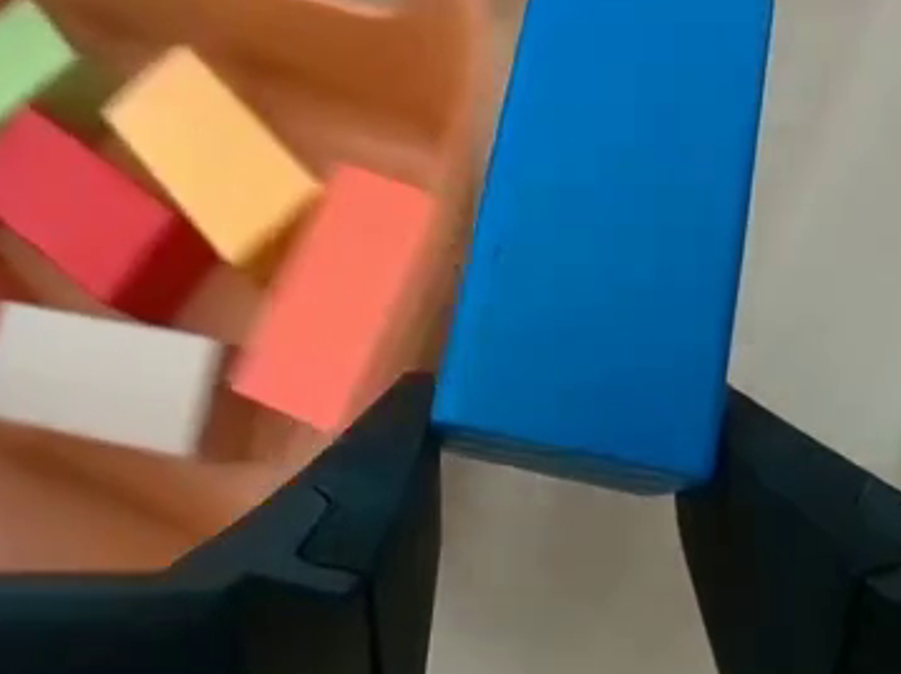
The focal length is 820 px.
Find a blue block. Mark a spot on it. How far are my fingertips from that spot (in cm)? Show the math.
Where the fingertips would meet: pixel (555, 425), depth ≈ 11.0 cm
Blue block: pixel (582, 375), depth ≈ 8.3 cm
Ahead = object depth - fingertip depth = 8.3 - 11.0 = -2.7 cm
Right of the fingertips ≈ 0.0 cm
Down from the fingertips ≈ -1.0 cm
Total distance = √(ahead² + right² + down²) = √((-2.7)² + 0.0² + (-1.0)²) = 2.9 cm
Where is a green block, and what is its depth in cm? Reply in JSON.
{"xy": [11, 69], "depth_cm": 22.1}
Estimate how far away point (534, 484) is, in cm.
20.1
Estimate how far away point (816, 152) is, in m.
0.212
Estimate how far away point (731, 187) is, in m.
0.089
